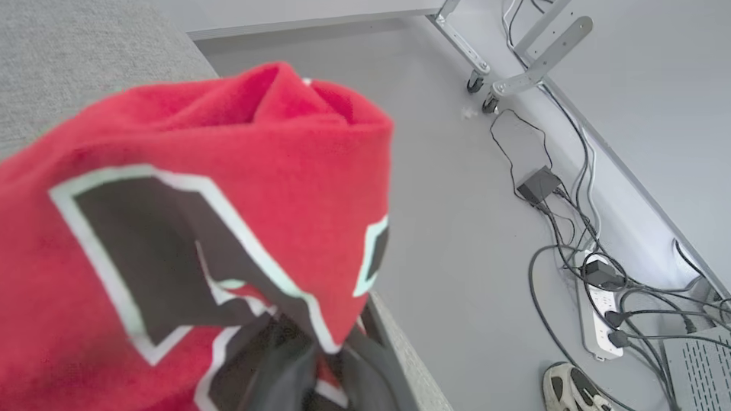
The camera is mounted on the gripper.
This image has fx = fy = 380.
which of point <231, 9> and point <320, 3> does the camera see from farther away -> point <320, 3>
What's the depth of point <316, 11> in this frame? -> 731 millimetres
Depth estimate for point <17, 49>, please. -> 194 millimetres
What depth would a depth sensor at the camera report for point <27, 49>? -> 197 millimetres
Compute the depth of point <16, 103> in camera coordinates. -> 174 millimetres
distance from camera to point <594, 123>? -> 915 millimetres
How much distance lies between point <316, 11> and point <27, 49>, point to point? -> 611 millimetres
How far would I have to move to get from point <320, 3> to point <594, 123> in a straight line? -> 659 millimetres
